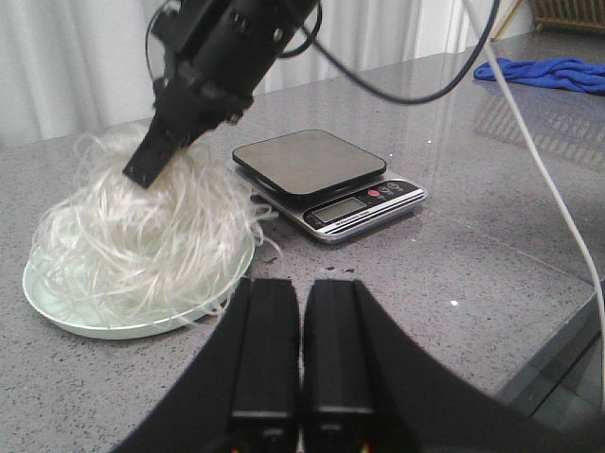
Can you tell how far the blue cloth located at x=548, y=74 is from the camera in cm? The camera is 91.1 centimeters from the blue cloth located at x=548, y=74.
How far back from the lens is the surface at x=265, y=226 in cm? Approximately 46.7 centimeters.
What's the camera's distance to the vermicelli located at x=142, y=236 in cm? Estimated at 33.0 centimeters.
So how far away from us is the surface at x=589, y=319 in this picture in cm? The surface at x=589, y=319 sits about 39.1 centimeters away.
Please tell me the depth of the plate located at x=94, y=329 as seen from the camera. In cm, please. Maybe 31.8 centimeters.
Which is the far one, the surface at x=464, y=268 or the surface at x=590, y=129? The surface at x=590, y=129 is further.
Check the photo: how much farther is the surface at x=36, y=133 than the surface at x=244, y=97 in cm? It's 36.0 centimeters deeper.
